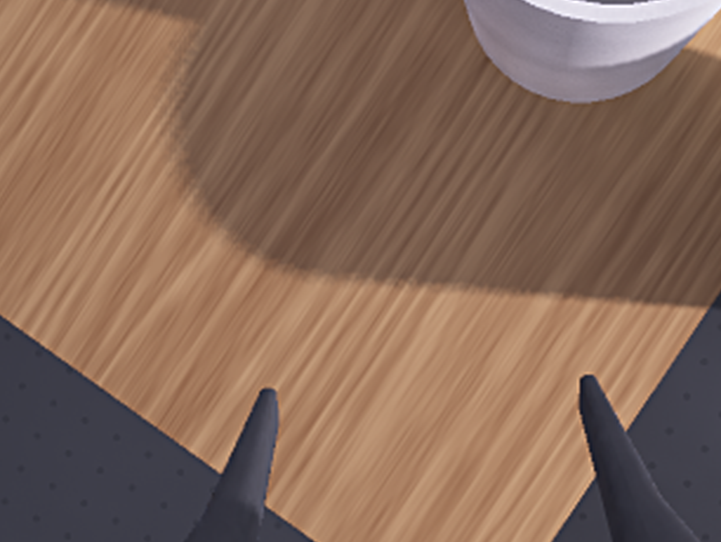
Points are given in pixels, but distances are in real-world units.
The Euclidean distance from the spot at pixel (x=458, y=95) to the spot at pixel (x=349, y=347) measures 80 millimetres.
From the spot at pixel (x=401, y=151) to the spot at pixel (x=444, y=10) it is 43 millimetres.
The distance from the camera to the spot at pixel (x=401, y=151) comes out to 272 millimetres.
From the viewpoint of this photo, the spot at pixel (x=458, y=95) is 268 millimetres away.
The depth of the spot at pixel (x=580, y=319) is 266 millimetres.
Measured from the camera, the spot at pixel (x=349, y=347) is 278 millimetres away.
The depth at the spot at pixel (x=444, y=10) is 267 millimetres.
